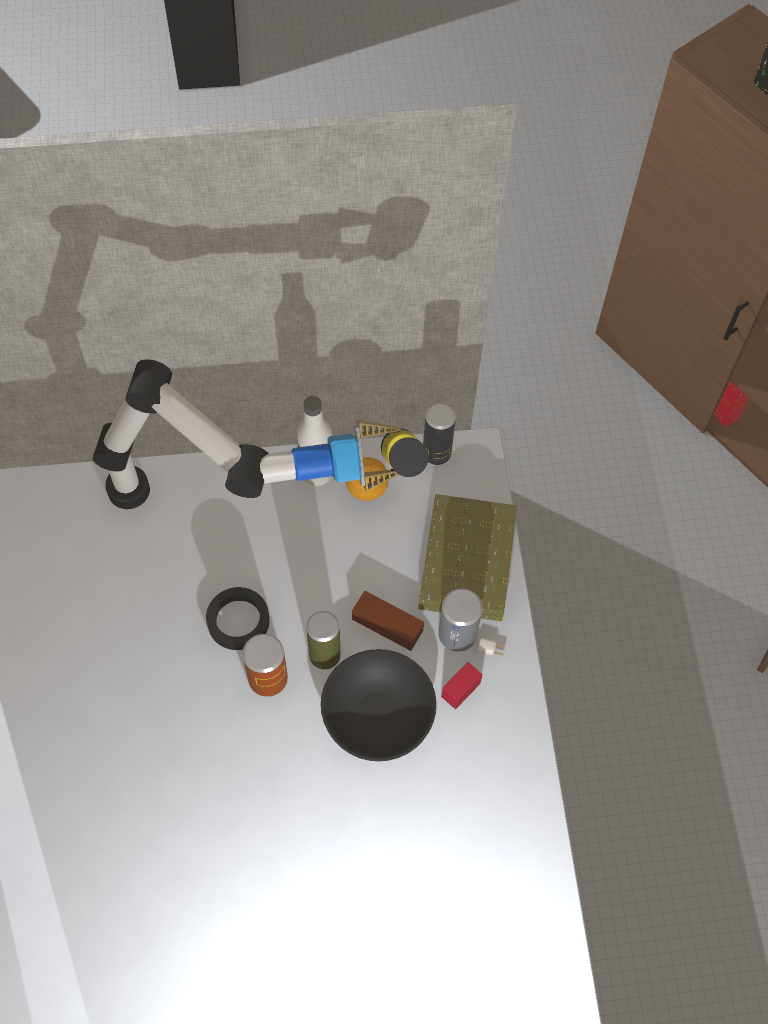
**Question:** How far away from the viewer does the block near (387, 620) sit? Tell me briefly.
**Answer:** Approximately 2.18 meters.

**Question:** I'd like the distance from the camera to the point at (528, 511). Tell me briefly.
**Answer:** Maybe 3.02 meters.

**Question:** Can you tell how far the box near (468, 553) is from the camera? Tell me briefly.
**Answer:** Around 2.23 meters.

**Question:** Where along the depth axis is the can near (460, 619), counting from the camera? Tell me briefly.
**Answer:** Close to 2.09 meters.

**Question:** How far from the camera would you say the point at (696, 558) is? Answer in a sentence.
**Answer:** I'd estimate 2.97 meters.

